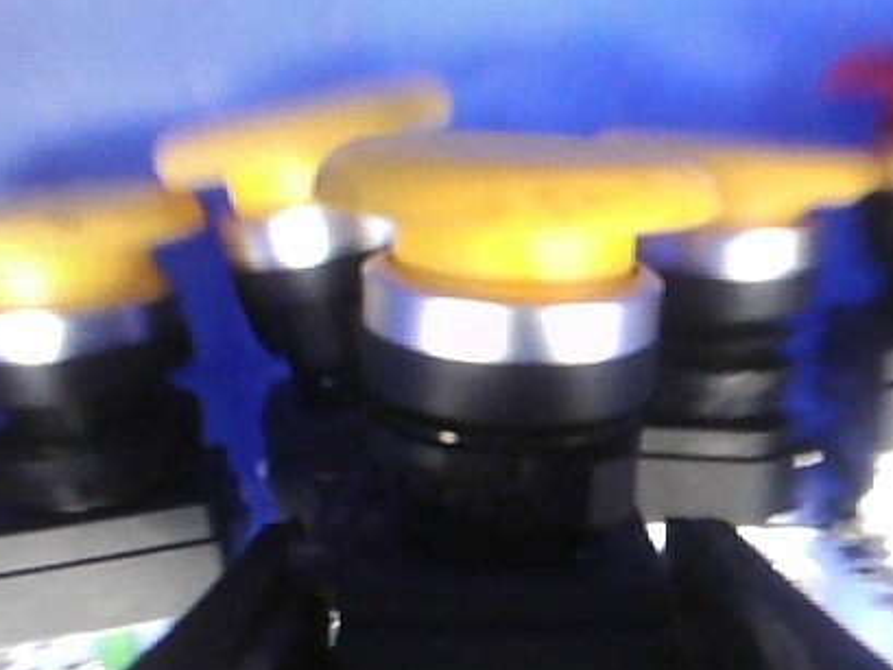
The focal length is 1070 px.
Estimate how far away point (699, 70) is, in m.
0.167
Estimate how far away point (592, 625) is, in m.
0.104
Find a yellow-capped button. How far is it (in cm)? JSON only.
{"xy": [68, 249], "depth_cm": 13.2}
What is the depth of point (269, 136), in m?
0.137
